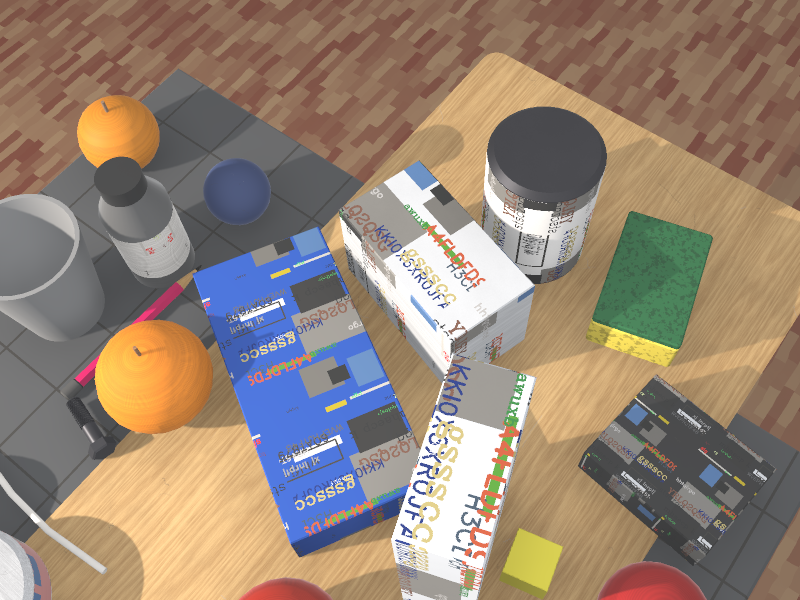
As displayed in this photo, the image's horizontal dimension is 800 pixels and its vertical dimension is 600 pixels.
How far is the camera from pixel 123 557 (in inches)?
21.48

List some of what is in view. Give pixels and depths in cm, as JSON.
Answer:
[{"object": "can", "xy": [542, 188], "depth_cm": 53.0}, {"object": "cube", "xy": [531, 563], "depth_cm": 50.8}]

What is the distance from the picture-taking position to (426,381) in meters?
0.593

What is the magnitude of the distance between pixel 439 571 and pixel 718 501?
21.1 centimetres

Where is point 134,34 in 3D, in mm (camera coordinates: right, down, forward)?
(-547, -547, 1816)

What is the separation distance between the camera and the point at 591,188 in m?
0.535

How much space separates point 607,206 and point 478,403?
1.012ft

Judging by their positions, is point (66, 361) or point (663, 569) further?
point (66, 361)

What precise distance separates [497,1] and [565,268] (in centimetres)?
135.0

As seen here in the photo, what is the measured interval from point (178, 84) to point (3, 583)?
16.06 inches

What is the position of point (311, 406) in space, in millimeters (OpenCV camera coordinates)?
(-55, 66, 547)

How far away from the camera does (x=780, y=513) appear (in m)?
0.545

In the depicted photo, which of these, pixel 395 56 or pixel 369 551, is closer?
pixel 369 551

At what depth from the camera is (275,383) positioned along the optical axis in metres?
0.555

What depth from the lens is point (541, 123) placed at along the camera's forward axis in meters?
0.554

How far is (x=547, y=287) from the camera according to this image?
623mm

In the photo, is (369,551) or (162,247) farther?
(162,247)

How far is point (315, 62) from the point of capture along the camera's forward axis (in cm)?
176.2
